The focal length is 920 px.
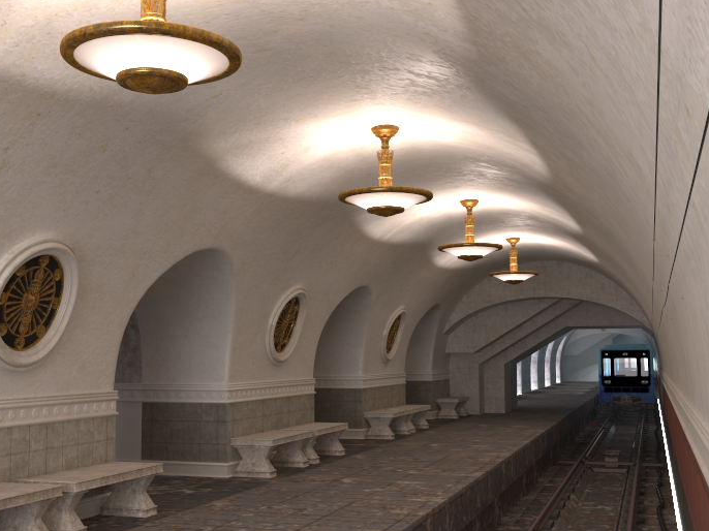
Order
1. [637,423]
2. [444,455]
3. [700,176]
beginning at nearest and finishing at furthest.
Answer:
1. [700,176]
2. [444,455]
3. [637,423]

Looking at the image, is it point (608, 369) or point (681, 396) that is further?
point (608, 369)

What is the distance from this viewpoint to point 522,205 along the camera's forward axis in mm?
14266

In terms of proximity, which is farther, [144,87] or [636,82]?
[144,87]

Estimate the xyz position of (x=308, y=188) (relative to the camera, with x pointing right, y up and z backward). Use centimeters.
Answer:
(-57, 95, -1129)

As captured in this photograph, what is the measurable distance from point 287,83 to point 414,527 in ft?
14.2

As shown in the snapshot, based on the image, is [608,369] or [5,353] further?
[608,369]

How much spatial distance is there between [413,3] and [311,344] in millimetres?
9860

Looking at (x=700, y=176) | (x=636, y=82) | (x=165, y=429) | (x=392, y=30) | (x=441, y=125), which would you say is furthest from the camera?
(x=165, y=429)

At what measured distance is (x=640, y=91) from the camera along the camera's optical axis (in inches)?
111

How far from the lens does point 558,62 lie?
4.46 meters

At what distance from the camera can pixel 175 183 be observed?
29.7ft

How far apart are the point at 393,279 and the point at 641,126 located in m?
14.4

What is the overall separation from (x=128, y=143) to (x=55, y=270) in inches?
53.7

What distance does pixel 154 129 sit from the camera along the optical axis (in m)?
8.03

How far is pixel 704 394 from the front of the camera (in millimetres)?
4400

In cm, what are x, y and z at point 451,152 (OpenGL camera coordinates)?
(114, 134, -1091)

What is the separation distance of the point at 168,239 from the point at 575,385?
4355 cm

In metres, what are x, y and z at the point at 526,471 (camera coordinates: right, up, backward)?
(3.32, -3.97, -17.68)

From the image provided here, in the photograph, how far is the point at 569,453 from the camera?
2486 centimetres

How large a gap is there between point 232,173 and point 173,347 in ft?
11.8

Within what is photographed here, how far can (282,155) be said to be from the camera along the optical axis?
995cm

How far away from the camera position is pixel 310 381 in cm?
1506
